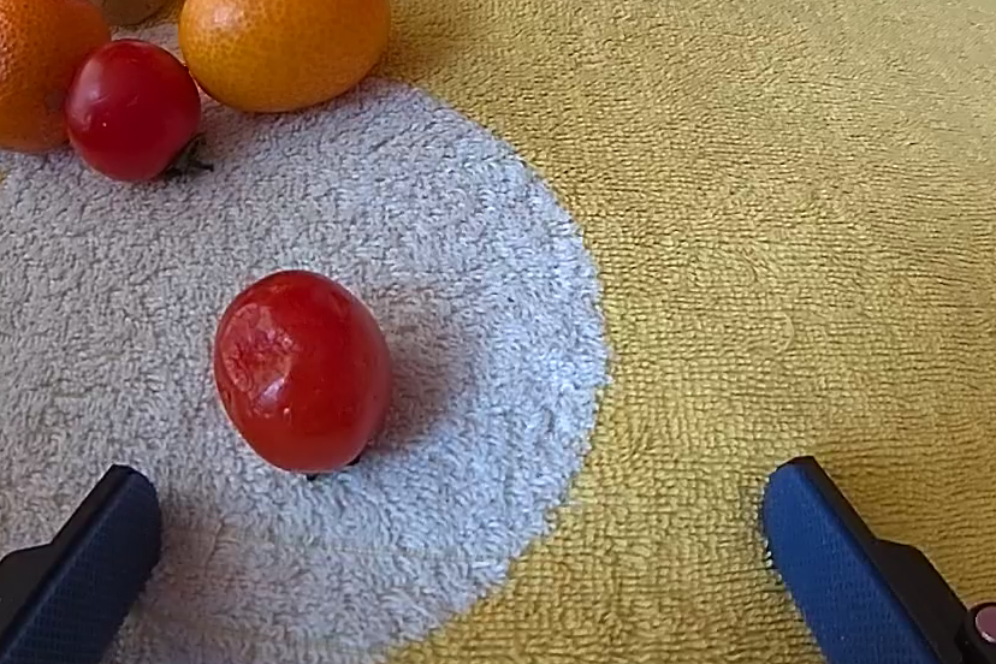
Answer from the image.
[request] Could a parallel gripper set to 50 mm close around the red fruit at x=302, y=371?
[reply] Yes.
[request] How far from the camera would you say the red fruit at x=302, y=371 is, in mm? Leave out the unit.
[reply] 100
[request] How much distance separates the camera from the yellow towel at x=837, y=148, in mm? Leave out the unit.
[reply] 151
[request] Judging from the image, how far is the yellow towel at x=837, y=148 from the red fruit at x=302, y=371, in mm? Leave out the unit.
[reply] 126
